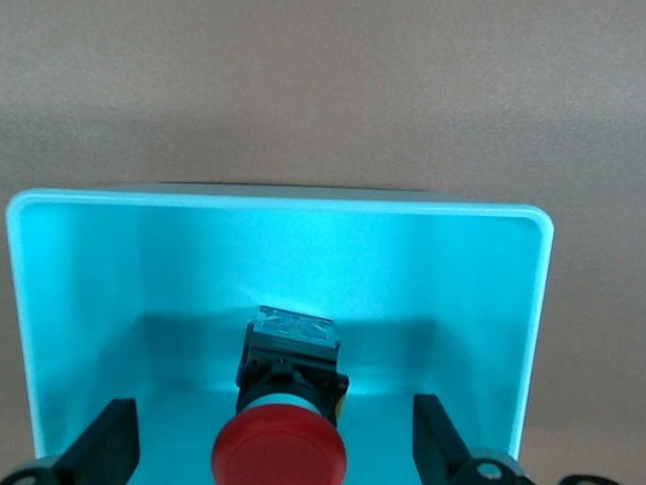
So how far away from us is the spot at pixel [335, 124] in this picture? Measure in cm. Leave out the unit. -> 18.3
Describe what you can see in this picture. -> An open plastic container sits on a plain surface, with a push-button switch inside it. Black gripper fingers reach in from the bottom edge of the view.
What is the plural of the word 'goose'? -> Geese
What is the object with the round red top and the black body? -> It is a push-button switch, similar to an emergency stop button.
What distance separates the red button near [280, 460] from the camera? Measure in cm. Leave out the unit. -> 12.6
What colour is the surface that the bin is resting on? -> The surface is a greyish brown.
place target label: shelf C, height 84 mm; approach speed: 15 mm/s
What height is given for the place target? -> 84 mm
